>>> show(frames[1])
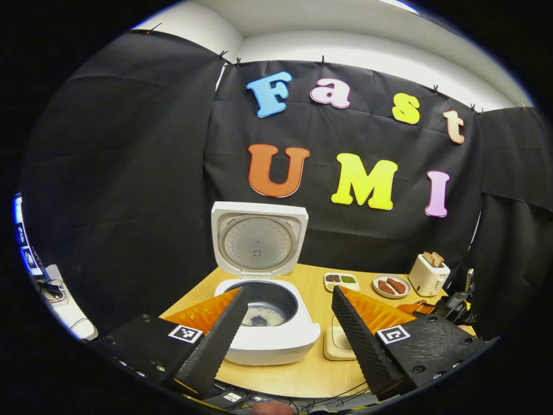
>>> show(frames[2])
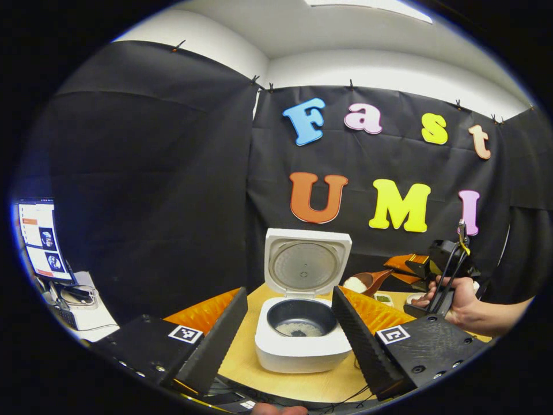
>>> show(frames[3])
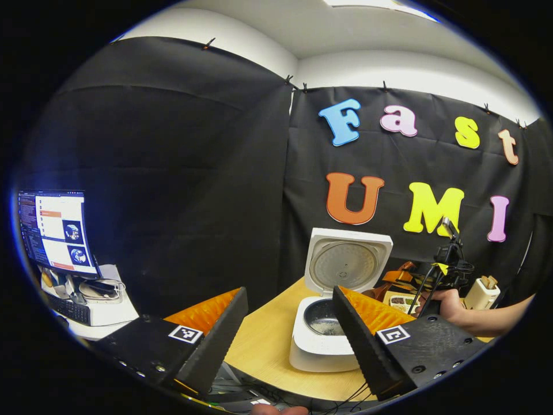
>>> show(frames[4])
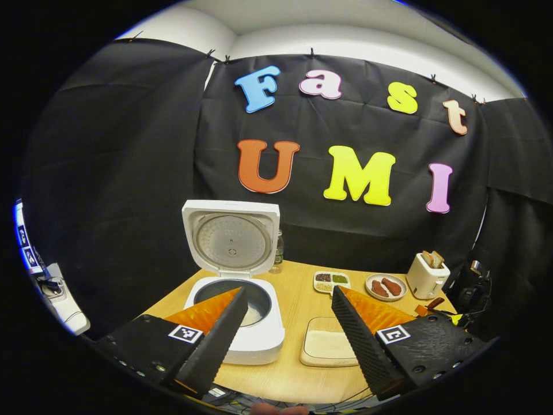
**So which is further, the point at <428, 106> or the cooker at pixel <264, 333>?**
the point at <428, 106>

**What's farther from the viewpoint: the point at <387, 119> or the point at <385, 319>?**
the point at <387, 119>

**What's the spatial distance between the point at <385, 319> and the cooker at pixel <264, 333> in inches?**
13.2 inches

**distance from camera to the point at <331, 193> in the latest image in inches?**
35.3 inches

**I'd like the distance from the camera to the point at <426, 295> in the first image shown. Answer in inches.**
20.6 inches

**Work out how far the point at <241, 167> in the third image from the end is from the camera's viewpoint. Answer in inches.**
43.0 inches

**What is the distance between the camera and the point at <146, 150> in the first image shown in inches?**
26.3 inches

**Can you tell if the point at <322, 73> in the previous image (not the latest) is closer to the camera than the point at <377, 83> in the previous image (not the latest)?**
no

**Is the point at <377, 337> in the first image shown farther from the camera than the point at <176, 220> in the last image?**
no

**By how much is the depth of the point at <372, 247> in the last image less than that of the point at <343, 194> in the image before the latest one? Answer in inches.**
5.7 inches

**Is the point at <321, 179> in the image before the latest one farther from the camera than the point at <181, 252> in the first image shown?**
yes

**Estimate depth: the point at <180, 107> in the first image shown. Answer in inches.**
29.8 inches

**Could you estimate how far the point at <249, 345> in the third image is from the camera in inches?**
15.9 inches

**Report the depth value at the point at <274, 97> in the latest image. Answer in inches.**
34.7 inches

